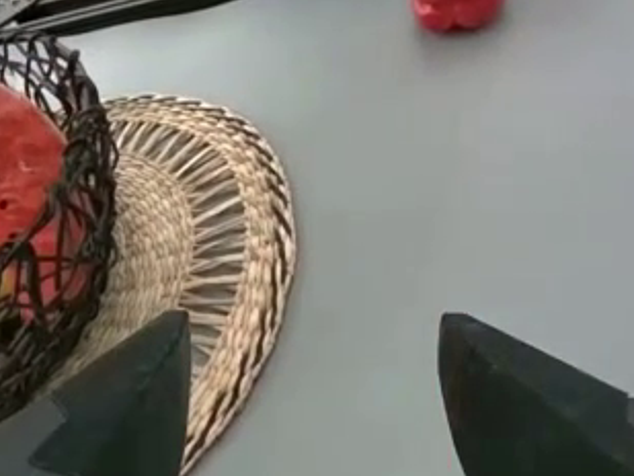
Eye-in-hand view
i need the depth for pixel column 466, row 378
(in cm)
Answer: 9.6 cm
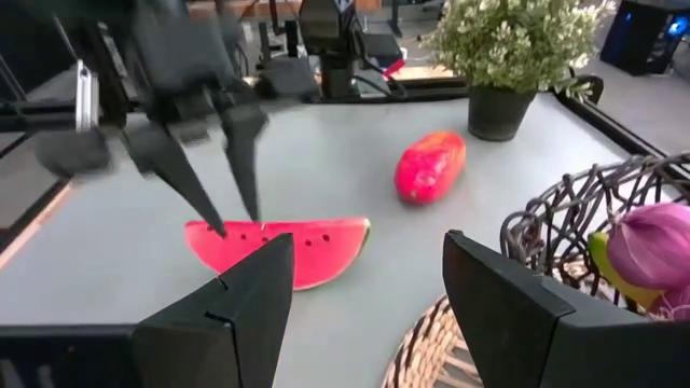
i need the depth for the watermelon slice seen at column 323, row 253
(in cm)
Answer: 27.9 cm
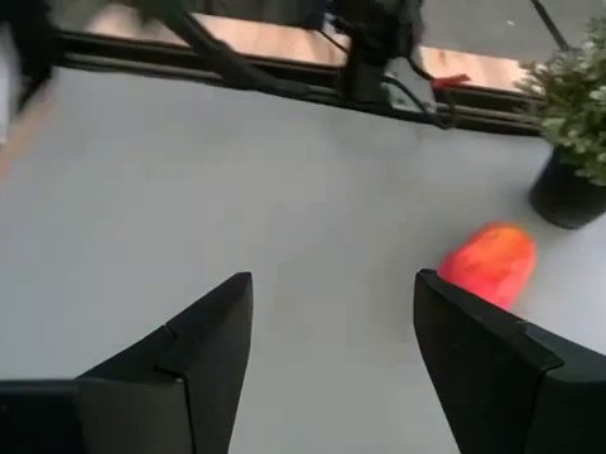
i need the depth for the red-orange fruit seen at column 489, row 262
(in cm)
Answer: 31.1 cm
